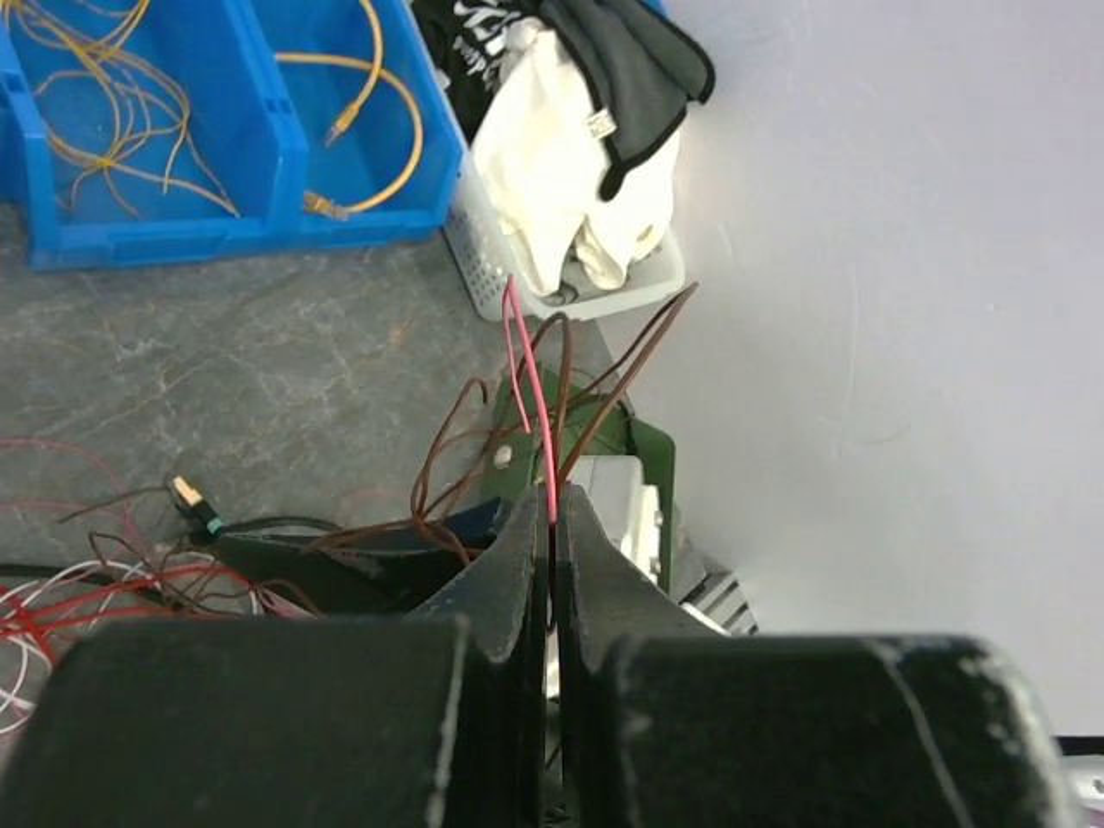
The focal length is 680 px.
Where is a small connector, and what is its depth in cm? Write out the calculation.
Location: (194, 504)
Endpoints: (169, 482), (219, 532)
Size in pixels = sqrt((219 - 169)^2 + (532 - 482)^2) = 71 px
Actual size: about 4.8 cm
Distance from the camera = focal length * actual size / size in pixels = 680 * 4.8 / 71 = 46.0 cm
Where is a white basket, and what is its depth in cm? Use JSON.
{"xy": [485, 254], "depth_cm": 62.0}
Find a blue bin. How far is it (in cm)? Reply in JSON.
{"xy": [263, 119], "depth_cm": 45.2}
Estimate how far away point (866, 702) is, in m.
0.032
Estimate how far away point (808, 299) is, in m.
0.673
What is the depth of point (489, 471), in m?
0.613
